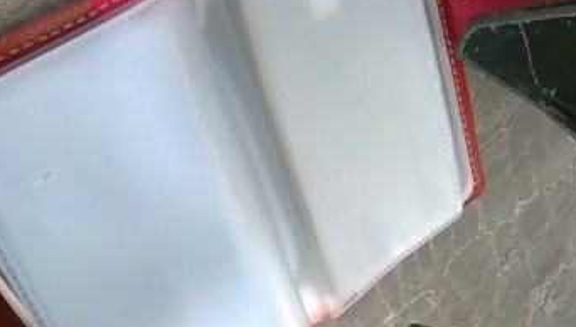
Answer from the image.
Operator: Tell me the depth offset from the surface at (x=208, y=68) to the surface at (x=522, y=282). I need it in millimeters. Format: JSON
Robot: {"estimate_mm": 109}
Operator: The surface at (x=509, y=64) is it farther from camera than the surface at (x=223, y=154)? Format: JSON
Robot: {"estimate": true}
Operator: If you measured straight from the surface at (x=223, y=154) to the surface at (x=208, y=68) with a ruler, what would you get (millimeters)? Format: JSON
Robot: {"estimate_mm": 19}
Operator: What distance separates the surface at (x=115, y=58) from the surface at (x=512, y=135) (millimeters)? Format: JSON
Robot: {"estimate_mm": 154}
Operator: Is the surface at (x=512, y=135) nearer to the camera than the surface at (x=115, y=58), or the other way round? Format: JSON
Robot: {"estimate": "surface at (x=115, y=58)"}
Operator: If I'm looking through this camera, how far away is the surface at (x=543, y=240) (millimeters)? Format: JSON
Robot: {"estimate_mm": 276}
